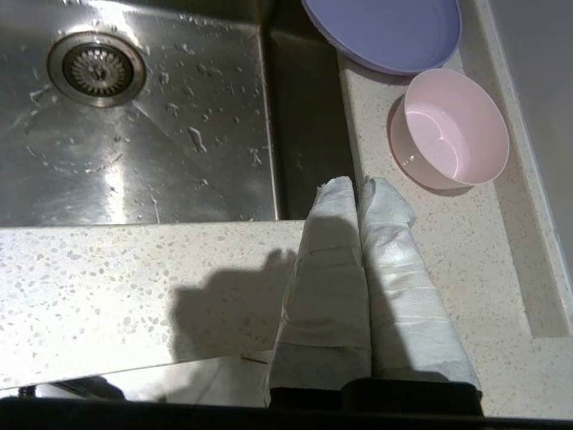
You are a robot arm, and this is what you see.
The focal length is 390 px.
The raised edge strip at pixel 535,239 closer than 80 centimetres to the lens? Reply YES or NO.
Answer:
YES
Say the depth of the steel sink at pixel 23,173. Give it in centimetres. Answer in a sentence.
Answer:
From the viewpoint of this photo, the steel sink at pixel 23,173 is 49.6 centimetres away.
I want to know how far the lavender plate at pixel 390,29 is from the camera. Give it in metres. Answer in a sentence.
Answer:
Seen from the camera, the lavender plate at pixel 390,29 lies at a depth of 0.398 metres.
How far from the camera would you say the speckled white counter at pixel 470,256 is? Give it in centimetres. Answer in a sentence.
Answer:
The speckled white counter at pixel 470,256 is at a depth of 36.2 centimetres.
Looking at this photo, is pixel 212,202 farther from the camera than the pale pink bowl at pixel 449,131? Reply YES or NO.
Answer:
YES
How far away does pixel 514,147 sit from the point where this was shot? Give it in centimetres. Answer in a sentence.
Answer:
In this image, the depth of pixel 514,147 is roughly 39.1 centimetres.
